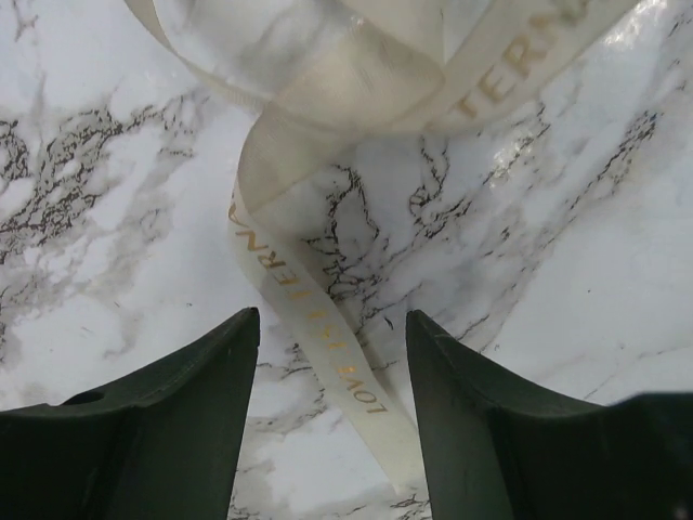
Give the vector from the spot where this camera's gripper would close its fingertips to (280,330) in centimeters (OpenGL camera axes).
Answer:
(-2.0, -0.7, -1.6)

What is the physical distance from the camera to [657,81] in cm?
10.7

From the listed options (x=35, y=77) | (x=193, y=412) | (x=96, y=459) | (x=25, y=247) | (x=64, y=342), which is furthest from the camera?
(x=64, y=342)

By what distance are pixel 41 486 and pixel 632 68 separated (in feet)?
0.47

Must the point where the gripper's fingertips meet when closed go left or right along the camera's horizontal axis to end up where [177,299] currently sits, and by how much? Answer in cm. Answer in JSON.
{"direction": "left", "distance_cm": 6.1}

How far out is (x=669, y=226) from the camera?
0.12 meters

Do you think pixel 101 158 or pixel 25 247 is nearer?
pixel 101 158

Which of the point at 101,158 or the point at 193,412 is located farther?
the point at 101,158

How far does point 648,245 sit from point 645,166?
2.6cm

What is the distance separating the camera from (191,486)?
0.09 m

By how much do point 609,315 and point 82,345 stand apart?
0.691 ft

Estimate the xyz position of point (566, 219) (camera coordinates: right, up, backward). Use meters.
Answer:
(0.066, 0.014, -0.128)

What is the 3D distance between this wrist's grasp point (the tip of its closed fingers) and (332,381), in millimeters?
39

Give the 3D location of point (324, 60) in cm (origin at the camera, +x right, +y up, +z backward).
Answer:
(-0.7, 5.6, -11.6)

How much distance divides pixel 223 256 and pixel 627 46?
0.13 m

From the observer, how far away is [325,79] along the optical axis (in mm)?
119

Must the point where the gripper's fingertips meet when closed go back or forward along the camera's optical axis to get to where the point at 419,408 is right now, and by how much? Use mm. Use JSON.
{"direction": "back", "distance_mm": 24}

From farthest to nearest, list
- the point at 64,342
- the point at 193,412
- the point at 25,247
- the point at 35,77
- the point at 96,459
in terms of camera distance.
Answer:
the point at 64,342
the point at 25,247
the point at 35,77
the point at 193,412
the point at 96,459

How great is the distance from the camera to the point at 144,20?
0.386ft

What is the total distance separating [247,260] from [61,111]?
0.07 meters

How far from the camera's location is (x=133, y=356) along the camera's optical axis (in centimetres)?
18.4

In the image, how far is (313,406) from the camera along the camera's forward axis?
183 mm

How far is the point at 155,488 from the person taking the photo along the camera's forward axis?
0.232 feet

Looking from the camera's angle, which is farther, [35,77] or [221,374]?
[35,77]

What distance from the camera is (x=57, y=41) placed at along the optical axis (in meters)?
0.12

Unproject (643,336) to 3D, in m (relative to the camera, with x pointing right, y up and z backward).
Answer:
(0.101, -0.024, -0.144)
